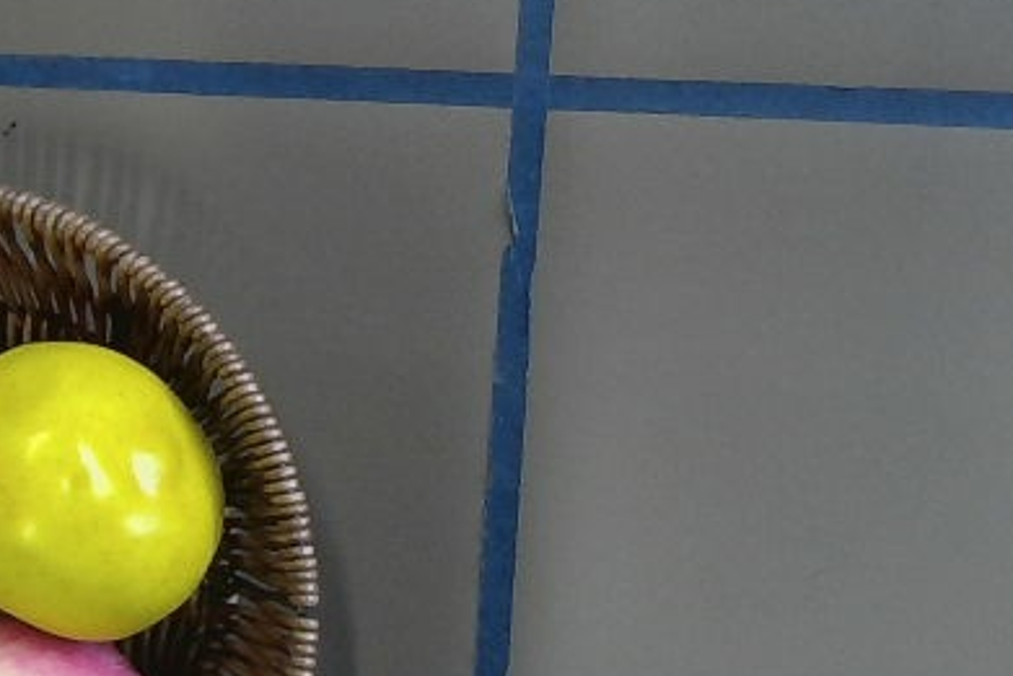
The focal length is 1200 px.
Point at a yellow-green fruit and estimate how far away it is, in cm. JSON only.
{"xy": [68, 477], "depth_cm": 28.1}
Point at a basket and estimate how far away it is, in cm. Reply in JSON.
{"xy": [22, 270], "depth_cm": 34.0}
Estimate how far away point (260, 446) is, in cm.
31.3
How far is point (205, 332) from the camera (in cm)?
31.2
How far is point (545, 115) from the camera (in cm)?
34.8
